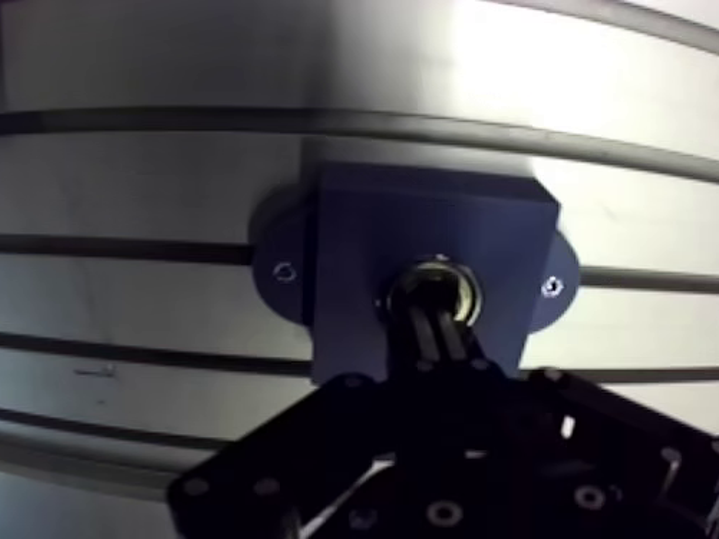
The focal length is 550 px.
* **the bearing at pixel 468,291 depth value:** 7 inches.
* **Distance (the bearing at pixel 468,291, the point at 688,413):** 7 inches.
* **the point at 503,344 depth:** 7 inches.
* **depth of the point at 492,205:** 6 inches.
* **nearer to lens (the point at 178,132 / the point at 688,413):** The point at 178,132.
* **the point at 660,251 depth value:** 8 inches.
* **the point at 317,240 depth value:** 7 inches.
